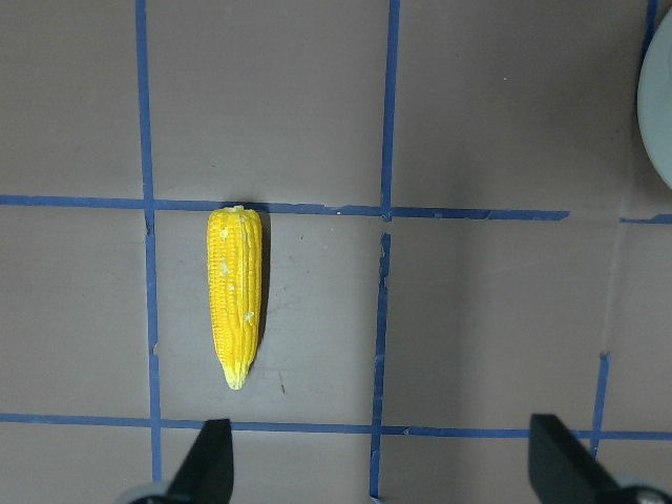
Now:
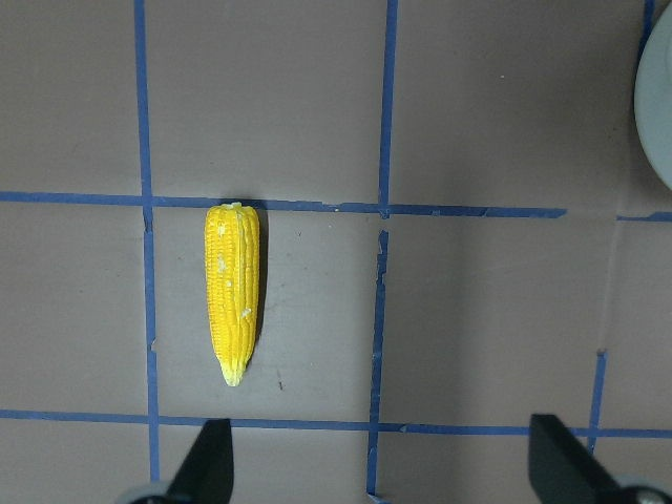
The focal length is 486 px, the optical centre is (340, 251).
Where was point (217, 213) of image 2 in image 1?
[220, 217]
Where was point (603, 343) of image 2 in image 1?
[606, 346]
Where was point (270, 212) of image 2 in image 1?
[272, 215]
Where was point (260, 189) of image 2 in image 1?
[263, 192]
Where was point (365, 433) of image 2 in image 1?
[368, 436]
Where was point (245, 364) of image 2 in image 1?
[247, 368]
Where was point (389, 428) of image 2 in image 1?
[391, 431]
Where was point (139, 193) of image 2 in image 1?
[140, 196]
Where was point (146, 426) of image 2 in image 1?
[148, 429]
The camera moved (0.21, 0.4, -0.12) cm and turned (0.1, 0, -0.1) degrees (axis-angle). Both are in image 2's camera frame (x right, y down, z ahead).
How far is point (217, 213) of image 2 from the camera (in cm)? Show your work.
Same point in image 1: (220, 217)
Lens distortion: small
Without the rotation = (220, 217) rotated by (-0.1, 0, 0.1) degrees = (220, 218)
Disparity in y = 218 - 213 = 5 px, too small to triangulate
Depth by eye ~ 46.5 cm
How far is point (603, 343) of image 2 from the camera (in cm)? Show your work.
Same point in image 1: (606, 346)
Lens distortion: small
Without the rotation = (606, 346) rotated by (-0.1, 0, 0.1) degrees = (606, 347)
Disparity in y = 347 - 343 = 4 px, too small to triangulate
Depth by eye ~ 52.0 cm
